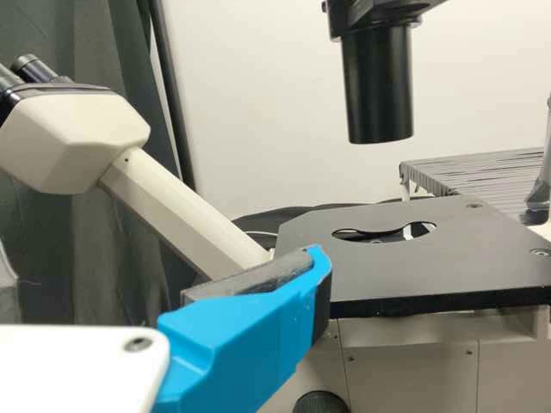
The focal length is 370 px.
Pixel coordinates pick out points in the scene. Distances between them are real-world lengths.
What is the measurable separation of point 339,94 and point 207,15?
1.347 feet

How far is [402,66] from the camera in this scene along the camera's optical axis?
0.25 m

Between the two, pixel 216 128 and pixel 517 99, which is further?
pixel 216 128

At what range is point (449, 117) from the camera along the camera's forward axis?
95.9cm

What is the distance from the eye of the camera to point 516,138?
946mm

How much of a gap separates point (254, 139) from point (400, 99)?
84.7 cm

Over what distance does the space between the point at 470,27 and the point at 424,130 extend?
9.99 inches

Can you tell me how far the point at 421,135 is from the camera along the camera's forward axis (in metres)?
0.98

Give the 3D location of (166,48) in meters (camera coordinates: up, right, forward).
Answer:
(0.436, -0.299, 1.041)

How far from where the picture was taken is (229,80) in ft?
3.44

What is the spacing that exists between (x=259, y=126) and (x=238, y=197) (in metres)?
0.22

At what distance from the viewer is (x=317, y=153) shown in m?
1.05

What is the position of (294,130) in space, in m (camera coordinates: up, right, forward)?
(0.215, 0.051, 1.050)

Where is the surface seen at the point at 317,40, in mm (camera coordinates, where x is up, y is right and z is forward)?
(434, 108, 981)

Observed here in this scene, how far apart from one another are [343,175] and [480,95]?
0.38 meters

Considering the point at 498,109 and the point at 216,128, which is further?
the point at 216,128

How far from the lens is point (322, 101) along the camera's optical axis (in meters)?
1.02

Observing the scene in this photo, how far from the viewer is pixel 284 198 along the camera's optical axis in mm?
1107

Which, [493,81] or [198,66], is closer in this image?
[493,81]

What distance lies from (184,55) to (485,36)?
764 mm

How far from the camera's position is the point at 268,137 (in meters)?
1.07
